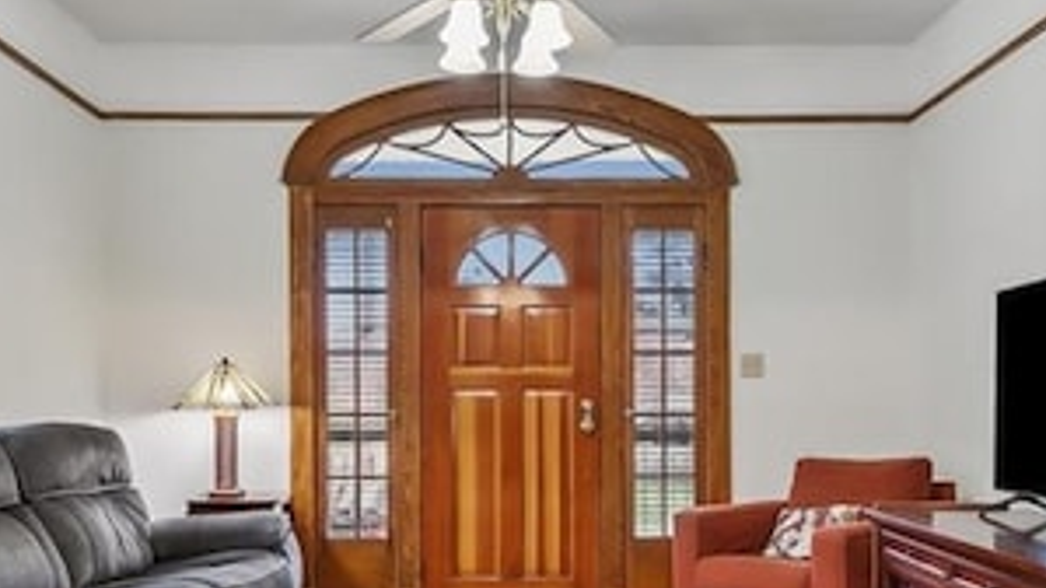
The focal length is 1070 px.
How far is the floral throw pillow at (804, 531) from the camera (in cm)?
434.8
